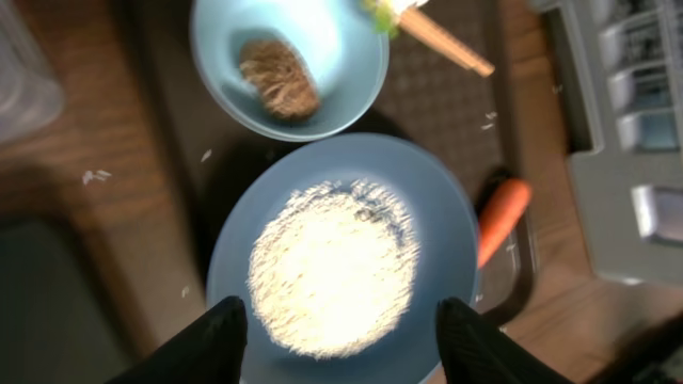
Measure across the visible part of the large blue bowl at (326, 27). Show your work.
True span ≈ 11.7 cm
Edge pixels: (199, 70), (386, 70)
Span in pixels = 386 - 199 = 187 px
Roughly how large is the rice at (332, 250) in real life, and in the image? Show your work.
True span ≈ 14.3 cm
Edge pixels: (332, 184), (332, 356)
Span in pixels = 356 - 184 = 172 px
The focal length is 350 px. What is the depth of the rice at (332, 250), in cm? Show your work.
Depth = focal length · true span / span in pixels = 350 · 14.3 / 172 = 29.1 cm
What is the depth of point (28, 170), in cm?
20.8
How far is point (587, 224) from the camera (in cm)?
38.9
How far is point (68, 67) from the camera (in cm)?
21.2
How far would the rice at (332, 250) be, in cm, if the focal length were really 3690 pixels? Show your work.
Depth = focal length · true span / span in pixels = 3690 · 14.3 / 172 = 306.8 cm
